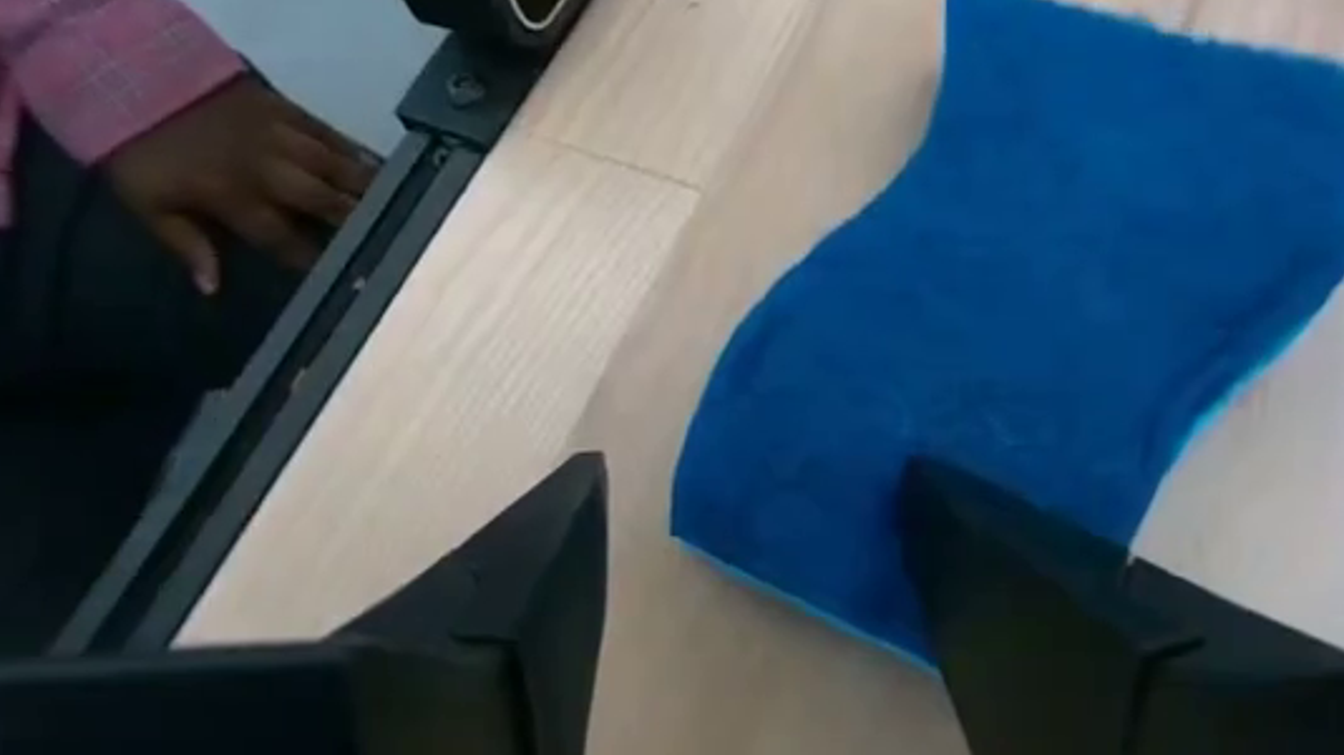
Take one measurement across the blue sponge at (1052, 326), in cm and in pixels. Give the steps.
Actual size ≈ 4.9 cm
Edge pixels: (864, 210), (1198, 416)
Apparent size = √((1198 - 864)² + (416 - 210)²) = 392 px
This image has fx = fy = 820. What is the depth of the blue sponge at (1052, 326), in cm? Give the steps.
Depth = focal length · actual size / apparent size = 820 · 4.9 / 392 = 10.3 cm
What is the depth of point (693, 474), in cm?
10.7
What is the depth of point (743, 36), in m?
0.144
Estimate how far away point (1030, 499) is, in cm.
9.7
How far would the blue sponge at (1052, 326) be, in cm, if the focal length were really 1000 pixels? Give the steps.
Depth = focal length · actual size / apparent size = 1000 · 4.9 / 392 = 12.5 cm
